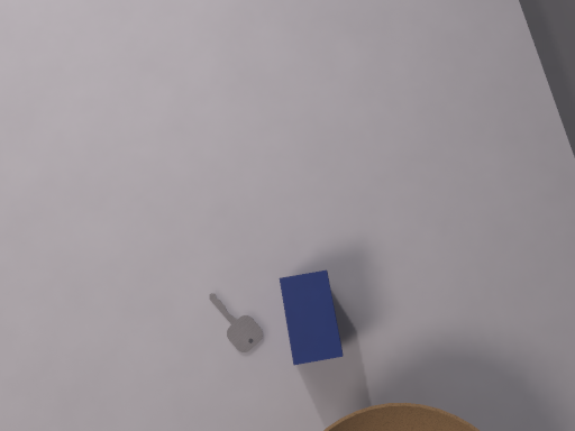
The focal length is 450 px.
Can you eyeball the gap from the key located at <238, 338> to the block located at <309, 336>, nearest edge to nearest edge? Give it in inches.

0.9 inches

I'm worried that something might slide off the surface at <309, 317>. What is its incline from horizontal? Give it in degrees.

0°

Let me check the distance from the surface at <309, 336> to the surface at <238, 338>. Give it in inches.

3.0 inches

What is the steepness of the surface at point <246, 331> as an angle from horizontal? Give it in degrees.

0°

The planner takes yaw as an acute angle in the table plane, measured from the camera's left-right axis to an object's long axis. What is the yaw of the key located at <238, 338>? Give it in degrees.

47°

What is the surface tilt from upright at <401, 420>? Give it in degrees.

34°

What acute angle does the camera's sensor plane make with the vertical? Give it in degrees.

78°

